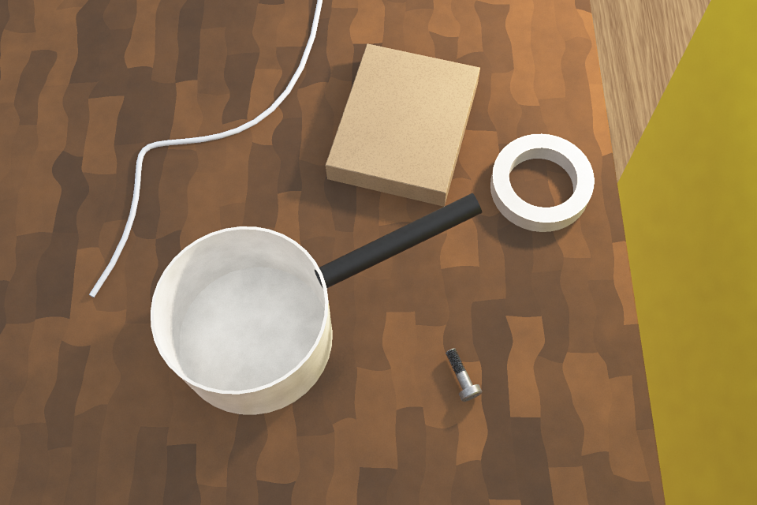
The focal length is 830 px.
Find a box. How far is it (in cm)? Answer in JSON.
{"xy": [403, 125], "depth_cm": 94.1}
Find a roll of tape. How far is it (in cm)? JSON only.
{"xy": [556, 155], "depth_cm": 94.2}
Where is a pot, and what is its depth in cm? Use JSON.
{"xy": [263, 309], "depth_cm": 88.5}
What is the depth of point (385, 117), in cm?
94.6
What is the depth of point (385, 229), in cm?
92.6
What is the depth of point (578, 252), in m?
0.910
